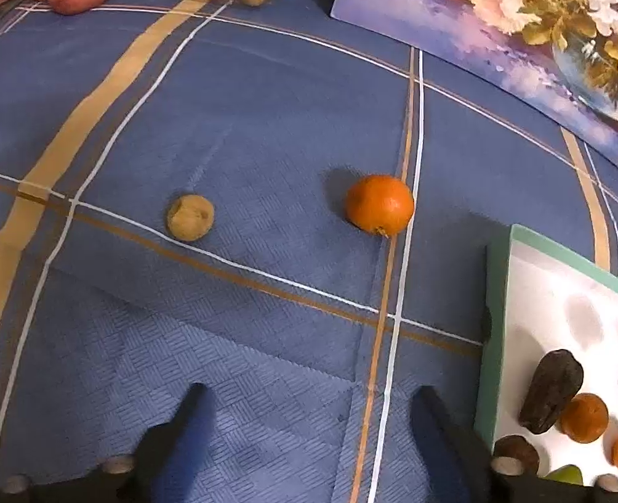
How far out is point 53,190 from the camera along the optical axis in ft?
0.629

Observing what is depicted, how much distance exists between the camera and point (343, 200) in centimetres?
23.4

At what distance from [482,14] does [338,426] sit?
0.389m

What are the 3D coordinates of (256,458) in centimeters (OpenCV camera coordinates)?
(-2.5, 9.8, 16.0)

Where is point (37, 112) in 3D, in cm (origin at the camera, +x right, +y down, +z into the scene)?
(-20.0, -11.0, 21.5)

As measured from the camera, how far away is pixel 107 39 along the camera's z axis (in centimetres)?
26.2

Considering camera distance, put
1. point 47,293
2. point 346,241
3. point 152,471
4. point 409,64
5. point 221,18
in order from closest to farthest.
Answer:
point 152,471
point 47,293
point 346,241
point 221,18
point 409,64

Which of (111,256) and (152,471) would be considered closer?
(152,471)

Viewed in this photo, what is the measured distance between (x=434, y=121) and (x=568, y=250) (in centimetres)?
14.8

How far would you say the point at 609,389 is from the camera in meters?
0.222

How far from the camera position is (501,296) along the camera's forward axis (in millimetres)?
201

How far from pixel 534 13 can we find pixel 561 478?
0.407 metres

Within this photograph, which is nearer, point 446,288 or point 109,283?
point 109,283

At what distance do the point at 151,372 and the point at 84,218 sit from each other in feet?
0.320

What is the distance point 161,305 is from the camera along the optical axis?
18.2 centimetres

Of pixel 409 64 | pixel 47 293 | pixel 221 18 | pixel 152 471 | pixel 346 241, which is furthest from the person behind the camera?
pixel 409 64

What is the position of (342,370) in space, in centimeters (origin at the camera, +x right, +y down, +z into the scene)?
(1.8, 6.1, 18.9)

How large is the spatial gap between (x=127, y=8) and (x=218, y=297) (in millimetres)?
317

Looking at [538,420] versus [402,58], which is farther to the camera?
[402,58]

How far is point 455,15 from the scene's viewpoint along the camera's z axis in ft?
1.012

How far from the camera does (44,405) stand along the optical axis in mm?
144

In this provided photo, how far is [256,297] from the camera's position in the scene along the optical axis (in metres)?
0.195

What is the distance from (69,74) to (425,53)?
13.27 inches
